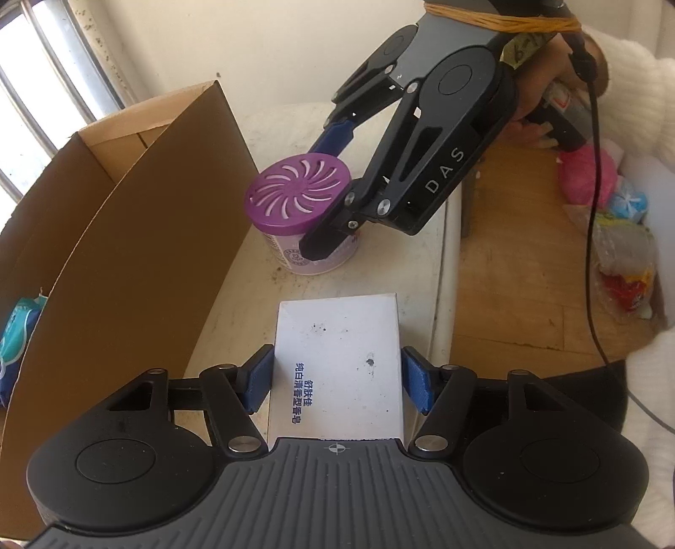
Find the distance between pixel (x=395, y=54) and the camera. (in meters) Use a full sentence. From the lens, pixel (x=395, y=54) is about 0.118 meters away.
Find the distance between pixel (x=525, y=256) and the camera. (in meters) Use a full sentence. From the lens, pixel (x=525, y=256) is about 0.759 meters away.
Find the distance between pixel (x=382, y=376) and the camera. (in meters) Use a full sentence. From the lens, pixel (x=382, y=376) is about 0.114 meters away.
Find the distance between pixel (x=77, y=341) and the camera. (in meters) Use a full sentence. From the lens, pixel (x=77, y=341) is about 0.102 meters away.
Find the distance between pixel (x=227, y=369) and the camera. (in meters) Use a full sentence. From the lens, pixel (x=227, y=369) is about 0.103 meters away.
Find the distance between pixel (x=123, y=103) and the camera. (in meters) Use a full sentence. From the lens, pixel (x=123, y=103) is about 0.502 meters away.
